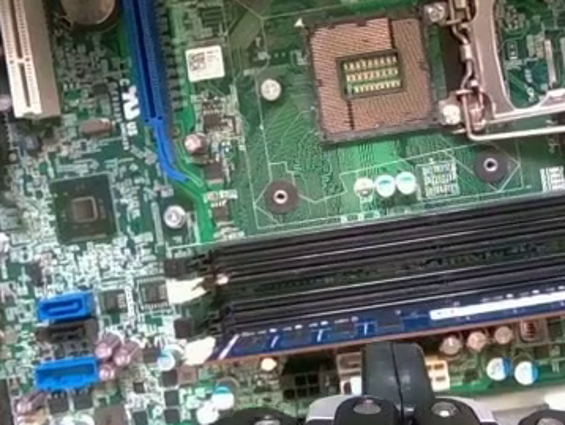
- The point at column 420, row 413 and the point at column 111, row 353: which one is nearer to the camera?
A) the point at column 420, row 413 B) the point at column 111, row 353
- A
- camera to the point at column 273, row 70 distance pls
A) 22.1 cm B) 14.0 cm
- A
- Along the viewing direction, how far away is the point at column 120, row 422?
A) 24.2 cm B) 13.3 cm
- A
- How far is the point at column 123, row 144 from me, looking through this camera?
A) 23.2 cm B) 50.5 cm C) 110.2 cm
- A
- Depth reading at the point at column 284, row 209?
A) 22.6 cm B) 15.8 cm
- A
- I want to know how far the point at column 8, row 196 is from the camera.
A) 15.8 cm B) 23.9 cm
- B
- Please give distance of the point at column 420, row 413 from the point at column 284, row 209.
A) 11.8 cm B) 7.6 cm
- A
